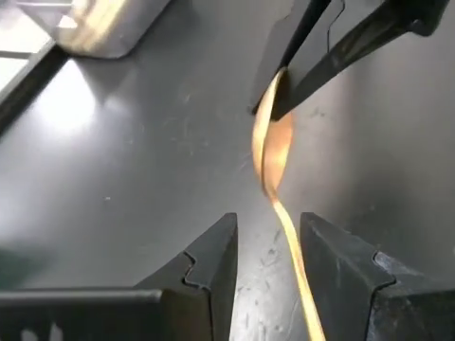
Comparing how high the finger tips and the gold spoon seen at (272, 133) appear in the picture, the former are lower.
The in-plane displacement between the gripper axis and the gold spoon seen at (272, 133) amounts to 3 mm right and 26 mm up.
